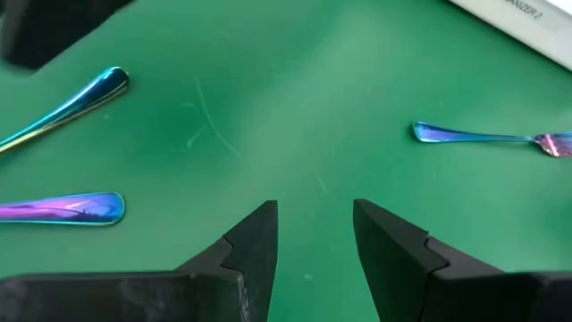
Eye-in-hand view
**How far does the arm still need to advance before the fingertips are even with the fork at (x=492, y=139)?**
~159 mm.

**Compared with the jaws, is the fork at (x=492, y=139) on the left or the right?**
Right.

